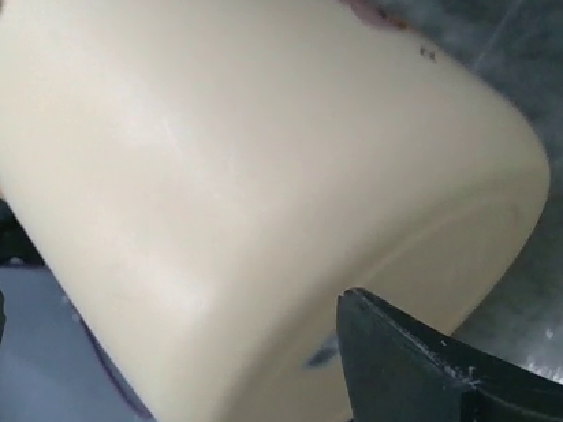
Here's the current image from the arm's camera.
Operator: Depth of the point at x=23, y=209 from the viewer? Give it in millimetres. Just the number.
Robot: 281
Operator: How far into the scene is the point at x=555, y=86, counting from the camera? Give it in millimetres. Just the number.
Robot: 330
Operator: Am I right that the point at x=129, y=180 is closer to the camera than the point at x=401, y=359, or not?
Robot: no
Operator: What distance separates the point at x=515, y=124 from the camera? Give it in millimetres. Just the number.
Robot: 228
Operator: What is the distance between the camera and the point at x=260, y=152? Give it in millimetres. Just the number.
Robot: 207
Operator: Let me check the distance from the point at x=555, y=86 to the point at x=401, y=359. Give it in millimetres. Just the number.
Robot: 270
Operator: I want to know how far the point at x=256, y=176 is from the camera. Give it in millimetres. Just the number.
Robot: 204
